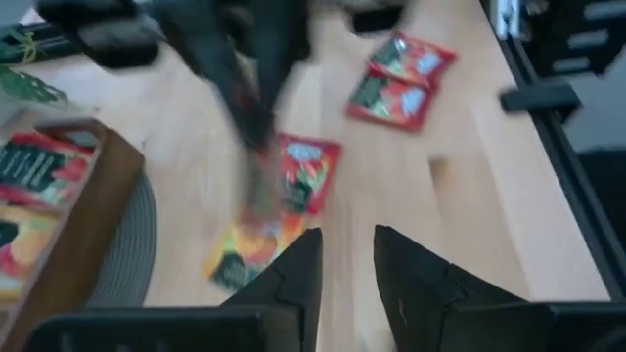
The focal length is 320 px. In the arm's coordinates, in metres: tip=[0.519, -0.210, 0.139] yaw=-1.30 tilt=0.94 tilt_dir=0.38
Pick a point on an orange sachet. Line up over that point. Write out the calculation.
Orange sachet: at (245, 248)
Spot straight below the gripper: (359, 311)
Gap right in the image ~ -0.087 m
Gap up in the image ~ 0.051 m
Image right, in the arm's axes = (cos(yaw), sin(yaw)) = (cos(-1.30), sin(-1.30)) = (0.267, -0.964)
Image up, in the arm's axes = (-sin(yaw), cos(yaw)) = (0.964, 0.267)
Move = gap right * image right + gap up * image up = -0.087 * (0.267, -0.964) + 0.051 * (0.964, 0.267) = (0.026, 0.097) m
New position = tip + move = (0.519, -0.210) + (0.026, 0.097) = (0.545, -0.113) m
Distance to move = sqrt(0.026**2 + 0.097**2) = 0.100 m
Lined up before the move (within 0.02 m)? 0.100 >= 0.02, so no
